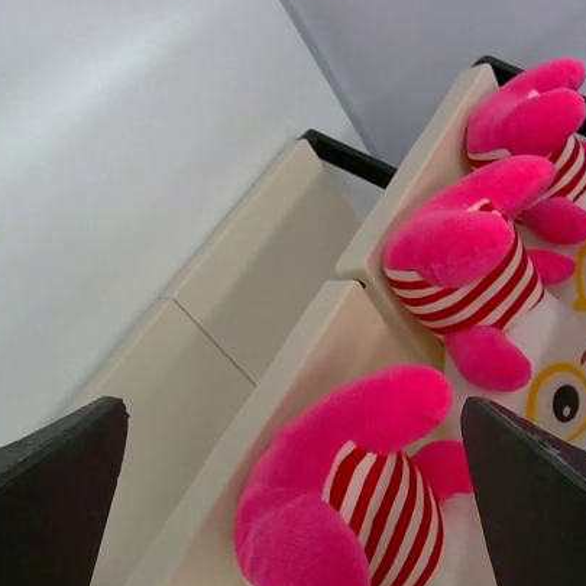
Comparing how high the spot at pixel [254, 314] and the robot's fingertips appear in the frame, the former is higher.
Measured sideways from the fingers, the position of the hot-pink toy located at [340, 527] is 1.6 cm right.
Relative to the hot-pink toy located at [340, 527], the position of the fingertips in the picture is higher.
